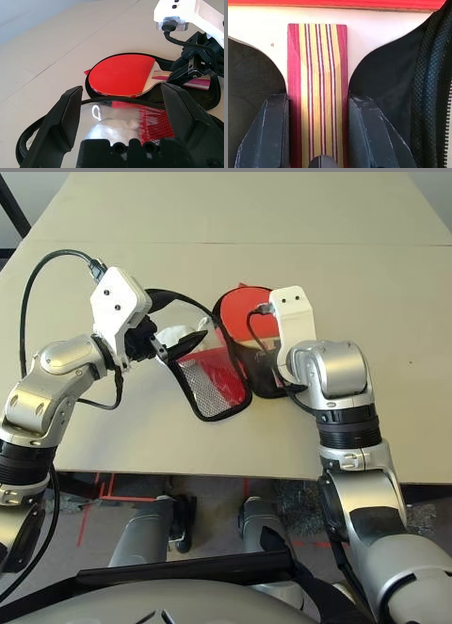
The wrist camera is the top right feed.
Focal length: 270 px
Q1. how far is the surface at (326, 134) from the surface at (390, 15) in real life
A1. 5.6 centimetres

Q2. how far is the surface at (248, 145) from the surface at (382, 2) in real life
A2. 7.8 centimetres

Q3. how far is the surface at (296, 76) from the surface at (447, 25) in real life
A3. 7.5 centimetres

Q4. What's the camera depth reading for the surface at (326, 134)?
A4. 10.6 centimetres

